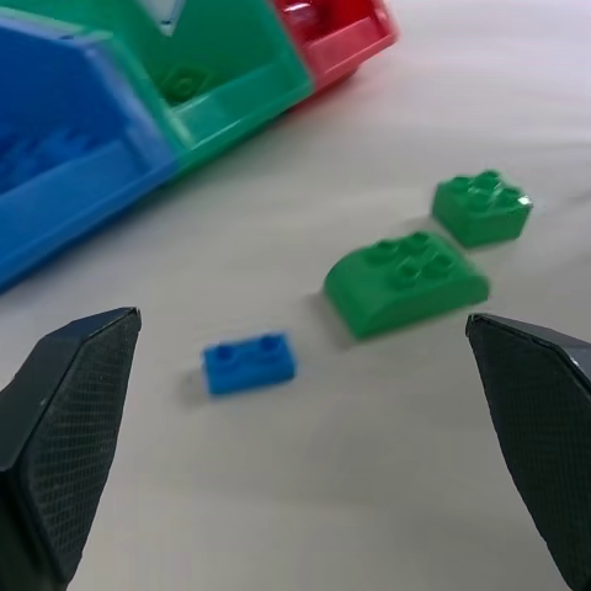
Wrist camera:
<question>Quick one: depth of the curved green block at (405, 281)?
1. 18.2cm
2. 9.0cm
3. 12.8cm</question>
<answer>1. 18.2cm</answer>
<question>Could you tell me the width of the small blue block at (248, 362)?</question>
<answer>1.8cm.</answer>
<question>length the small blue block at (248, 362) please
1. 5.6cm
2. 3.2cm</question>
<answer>2. 3.2cm</answer>
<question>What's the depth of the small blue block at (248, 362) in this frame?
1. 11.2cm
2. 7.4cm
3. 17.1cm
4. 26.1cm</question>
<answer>3. 17.1cm</answer>
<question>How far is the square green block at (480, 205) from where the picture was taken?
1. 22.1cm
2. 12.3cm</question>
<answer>1. 22.1cm</answer>
